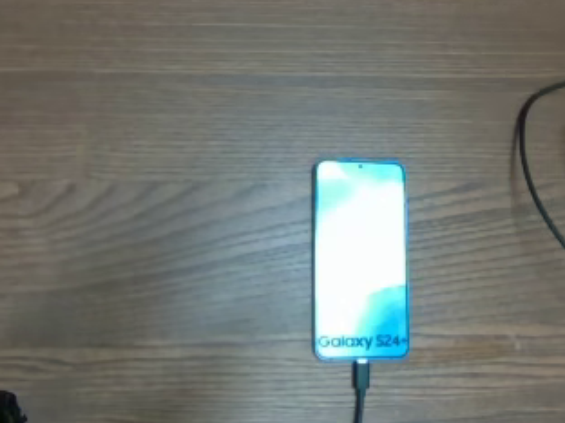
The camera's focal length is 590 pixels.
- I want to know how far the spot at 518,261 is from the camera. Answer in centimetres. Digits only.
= 49.1
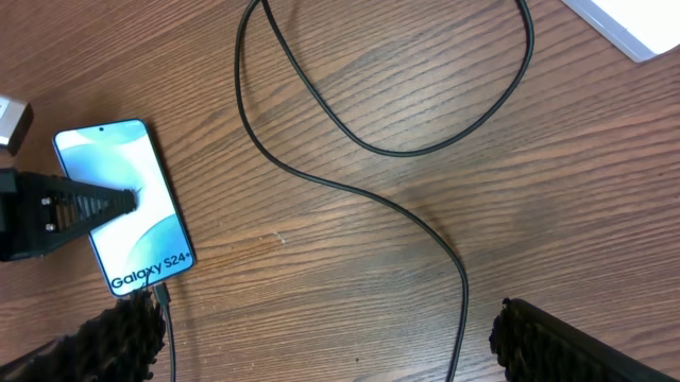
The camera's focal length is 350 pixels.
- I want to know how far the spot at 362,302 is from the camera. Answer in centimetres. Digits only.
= 31.8
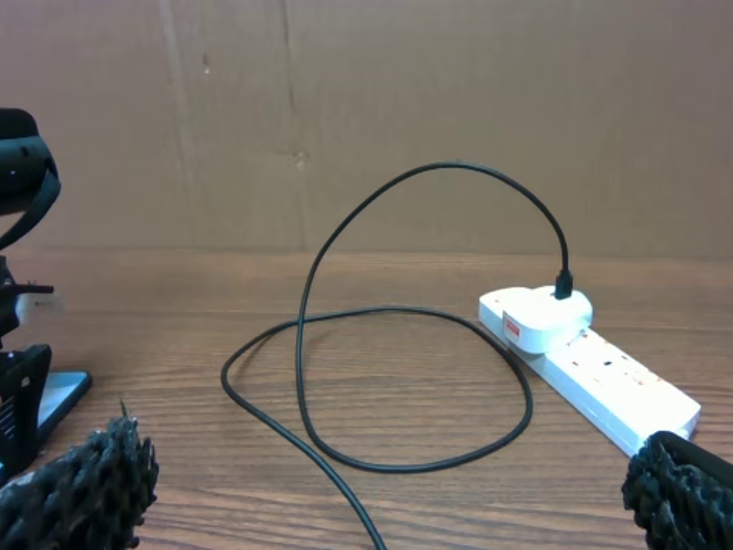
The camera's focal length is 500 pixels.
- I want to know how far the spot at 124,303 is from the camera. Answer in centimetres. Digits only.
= 54.8
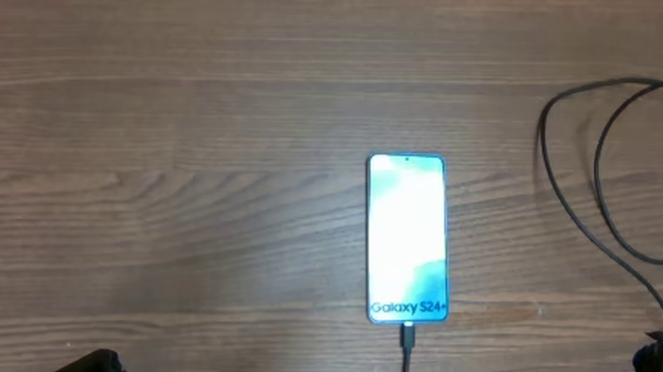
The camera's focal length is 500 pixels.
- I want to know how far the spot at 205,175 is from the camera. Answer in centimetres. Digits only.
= 46.4
